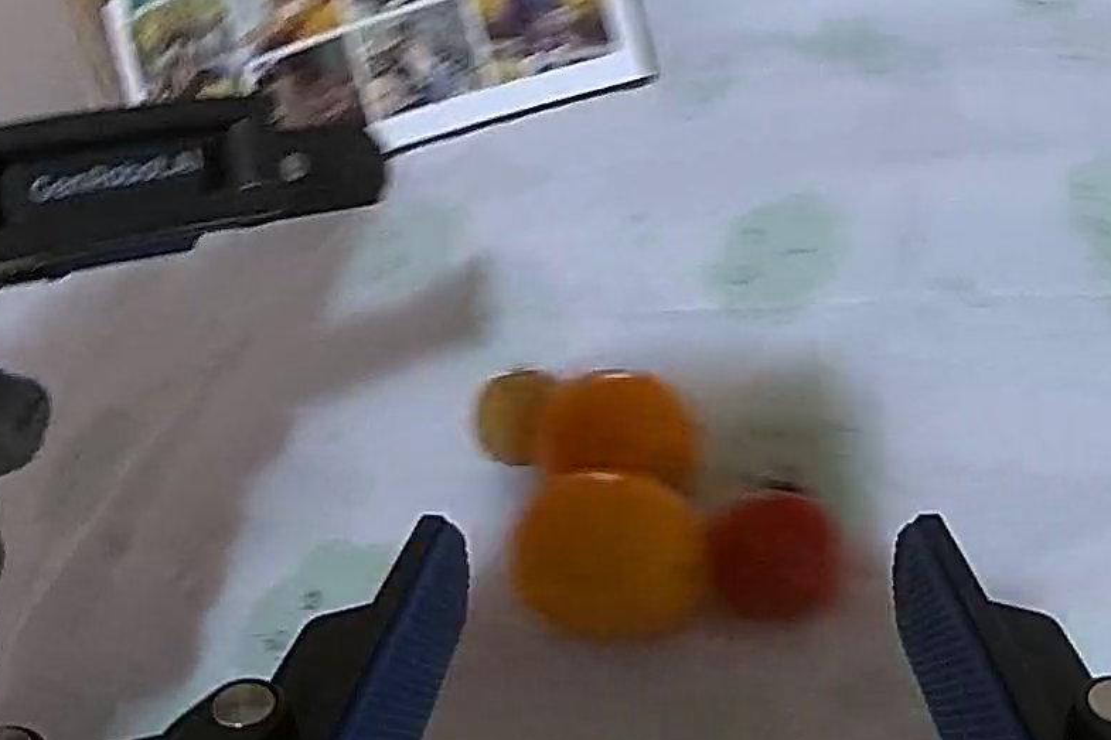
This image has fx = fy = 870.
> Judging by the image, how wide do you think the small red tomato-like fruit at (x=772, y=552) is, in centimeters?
That'd be about 2.8 centimeters.
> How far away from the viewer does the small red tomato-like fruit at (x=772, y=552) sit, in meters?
Approximately 0.177 meters.
